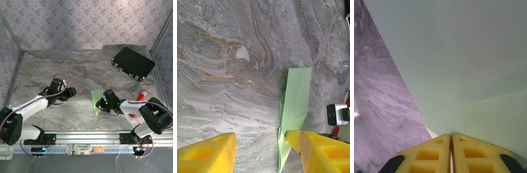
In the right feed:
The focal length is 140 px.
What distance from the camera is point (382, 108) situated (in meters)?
0.171

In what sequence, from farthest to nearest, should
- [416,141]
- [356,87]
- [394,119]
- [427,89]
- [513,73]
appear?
[356,87] > [394,119] > [416,141] > [427,89] > [513,73]

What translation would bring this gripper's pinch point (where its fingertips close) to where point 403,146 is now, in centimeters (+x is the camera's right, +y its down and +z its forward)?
(-4.8, 3.0, 6.4)

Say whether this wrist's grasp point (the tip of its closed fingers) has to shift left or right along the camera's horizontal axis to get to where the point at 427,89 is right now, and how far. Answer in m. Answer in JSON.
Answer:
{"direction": "left", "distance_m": 0.017}

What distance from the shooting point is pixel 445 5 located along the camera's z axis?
6.9 centimetres

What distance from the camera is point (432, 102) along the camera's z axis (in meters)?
0.097

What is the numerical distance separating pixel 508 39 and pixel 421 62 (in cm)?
5.7

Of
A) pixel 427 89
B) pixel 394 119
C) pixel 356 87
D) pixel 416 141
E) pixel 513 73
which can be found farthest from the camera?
pixel 356 87

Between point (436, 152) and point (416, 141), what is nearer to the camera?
point (436, 152)

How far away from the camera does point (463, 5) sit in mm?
63

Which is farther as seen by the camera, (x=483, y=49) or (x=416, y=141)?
(x=416, y=141)

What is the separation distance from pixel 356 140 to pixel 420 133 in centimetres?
30.7

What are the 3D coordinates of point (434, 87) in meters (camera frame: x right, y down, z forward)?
(-0.003, 0.000, 0.091)

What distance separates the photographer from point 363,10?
0.136 metres

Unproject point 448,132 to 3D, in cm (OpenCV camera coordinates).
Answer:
(0.5, 3.1, 9.4)

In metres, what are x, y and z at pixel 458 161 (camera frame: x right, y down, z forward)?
(0.008, 0.032, 0.059)

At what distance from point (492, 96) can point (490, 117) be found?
0.012 metres

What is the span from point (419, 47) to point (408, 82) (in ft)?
0.106

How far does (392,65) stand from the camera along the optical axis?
4.99 inches

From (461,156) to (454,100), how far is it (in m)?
0.031

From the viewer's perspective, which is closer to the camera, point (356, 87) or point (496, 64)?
point (496, 64)

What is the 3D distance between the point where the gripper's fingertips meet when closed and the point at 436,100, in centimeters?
2.8

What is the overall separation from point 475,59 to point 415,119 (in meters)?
0.081

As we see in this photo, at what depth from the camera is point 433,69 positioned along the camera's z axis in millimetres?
88

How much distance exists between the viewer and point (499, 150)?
0.065 meters

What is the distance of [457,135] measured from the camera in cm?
8.5

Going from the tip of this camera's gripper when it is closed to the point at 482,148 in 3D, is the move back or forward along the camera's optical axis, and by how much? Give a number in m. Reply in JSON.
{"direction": "back", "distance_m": 0.024}
